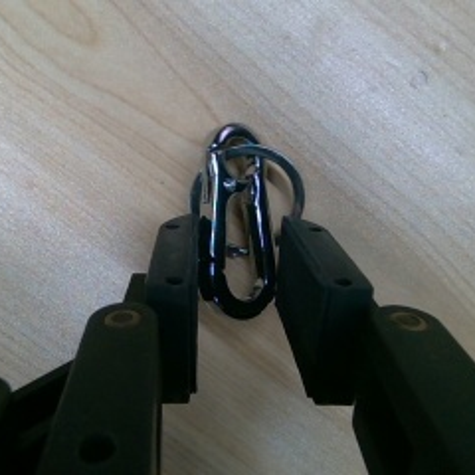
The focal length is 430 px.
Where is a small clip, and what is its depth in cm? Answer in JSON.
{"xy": [234, 143], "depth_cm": 11.1}
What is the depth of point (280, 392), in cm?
12.4
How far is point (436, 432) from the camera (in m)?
0.05
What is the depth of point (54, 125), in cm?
11.3
